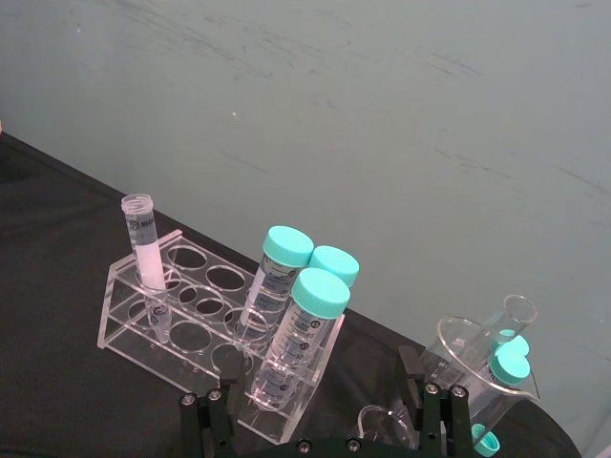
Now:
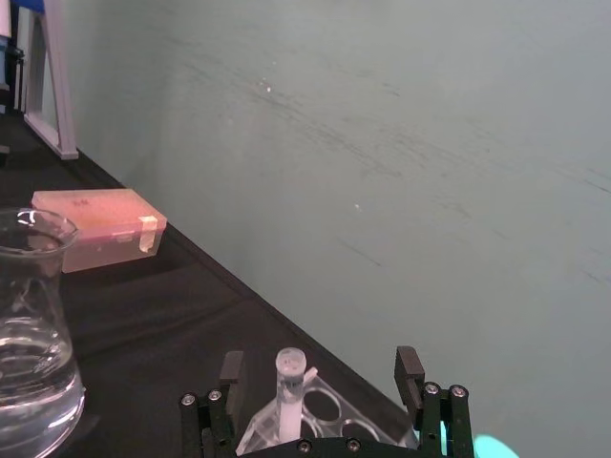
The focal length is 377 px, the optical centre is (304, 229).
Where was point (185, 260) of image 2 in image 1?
[39, 170]
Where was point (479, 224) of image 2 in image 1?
[348, 117]
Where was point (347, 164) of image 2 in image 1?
[217, 69]
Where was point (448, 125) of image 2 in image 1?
[310, 18]
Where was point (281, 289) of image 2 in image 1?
[171, 212]
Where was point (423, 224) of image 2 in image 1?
[298, 124]
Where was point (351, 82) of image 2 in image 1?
out of view
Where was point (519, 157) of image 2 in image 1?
[376, 46]
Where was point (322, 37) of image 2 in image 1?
out of view
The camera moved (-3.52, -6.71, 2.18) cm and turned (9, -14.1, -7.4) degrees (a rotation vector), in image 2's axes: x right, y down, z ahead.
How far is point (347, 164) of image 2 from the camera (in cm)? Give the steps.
Same point in image 1: (217, 69)
Lens distortion: small
With the camera's turn undone = (217, 69) rotated by (-9, 14.1, 7.4) degrees = (329, 134)
Parallax in y = 134 - 164 = -30 px
Pixels from centre = 134 - 229 = -95 px
Depth = (focal length · move down - pixels from centre · move ahead) / parallax = (377 · (-6.71) - (-95) · 2.18) / (-30) = (-2529.67 - (-207.1)) / (-30) = -2322.57 / (-30) = 77.4 cm
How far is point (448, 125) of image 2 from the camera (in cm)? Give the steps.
Same point in image 1: (310, 18)
Lens distortion: small
With the camera's turn undone = (310, 18) rotated by (-9, 14.1, 7.4) degrees = (424, 91)
Parallax in y = 91 - 125 = -34 px
Pixels from centre = 91 - 229 = -138 px
Depth = (focal length · move down - pixels from centre · move ahead) / parallax = (377 · (-6.71) - (-138) · 2.18) / (-34) = (-2529.67 - (-300.84)) / (-34) = -2228.83 / (-34) = 65.6 cm
